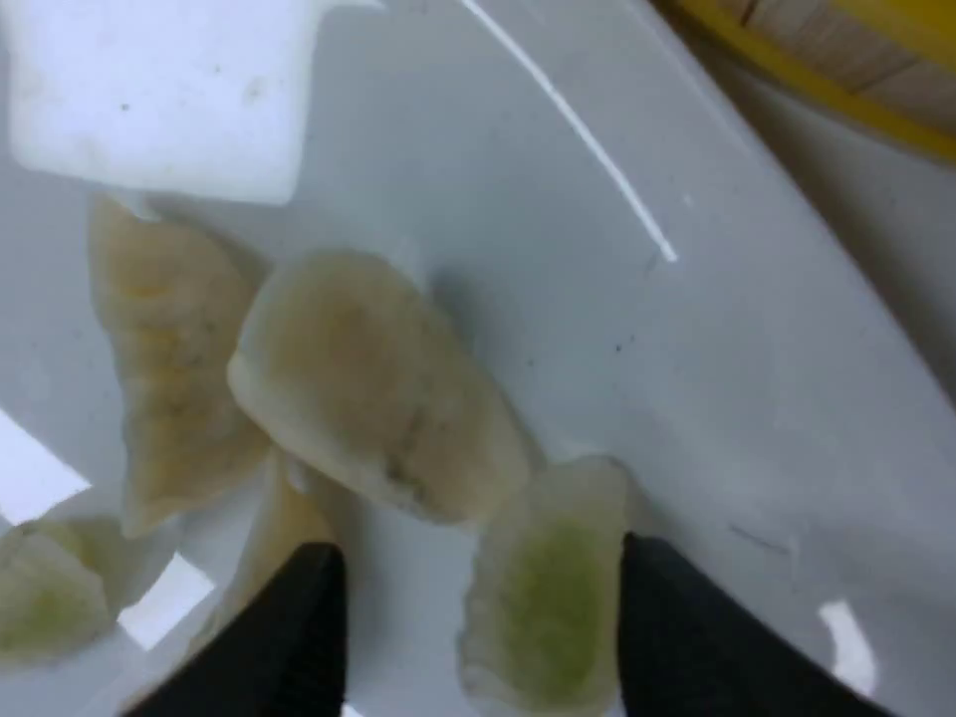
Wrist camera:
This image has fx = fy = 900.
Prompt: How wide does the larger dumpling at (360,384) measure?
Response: 31 mm, roughly.

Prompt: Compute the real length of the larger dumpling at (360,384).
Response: Estimated 53 mm.

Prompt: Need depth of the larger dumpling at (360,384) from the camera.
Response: The depth is 137 mm.

